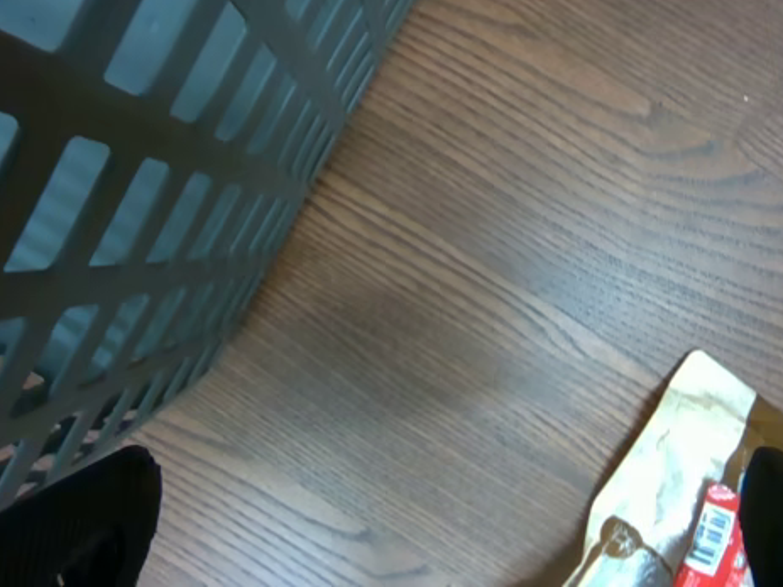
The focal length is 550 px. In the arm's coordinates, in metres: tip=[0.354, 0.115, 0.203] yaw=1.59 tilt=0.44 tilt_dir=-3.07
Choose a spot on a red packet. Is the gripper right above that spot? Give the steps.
Red packet: pixel (722, 560)
Going straight down, the gripper lands at: (448, 338)
Offset right in the picture ≈ 0.141 m
Offset up in the picture ≈ -0.110 m
Picture right, in the arm's axes = (cos(yaw), sin(yaw)) = (cos(1.59), sin(1.59)) = (-0.019, 1.000)
Picture up, in the arm's axes = (-sin(yaw), cos(yaw)) = (-1.000, -0.019)
Move = offset right × picture right + offset up × picture up = 0.141 × (-0.019, 1.000) + (-0.110) × (-1.000, -0.019) = (0.107, 0.143) m
New position = tip + move = (0.354, 0.115) + (0.107, 0.143) = (0.461, 0.258) m
Length of the move = √(0.107² + 0.143²) = 0.179 m
Lined up (within 0.02 m)? 0.179 ≥ 0.02, so no
